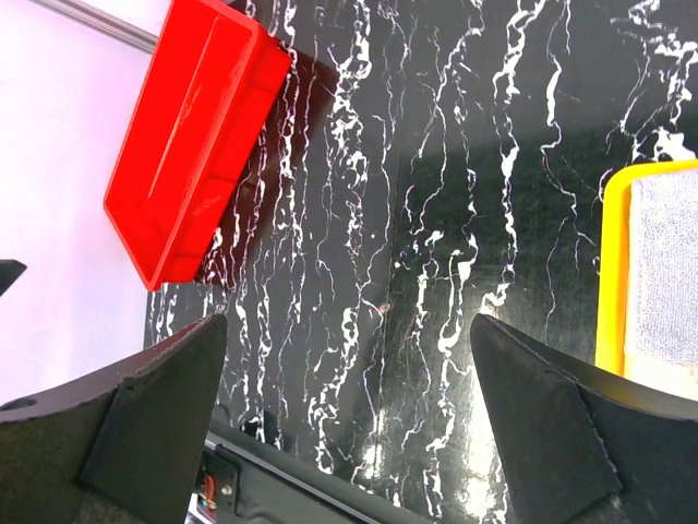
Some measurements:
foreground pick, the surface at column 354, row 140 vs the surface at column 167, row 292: surface at column 354, row 140
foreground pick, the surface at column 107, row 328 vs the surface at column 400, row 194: surface at column 400, row 194
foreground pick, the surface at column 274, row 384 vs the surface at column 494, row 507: surface at column 494, row 507
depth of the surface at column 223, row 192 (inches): 26.2
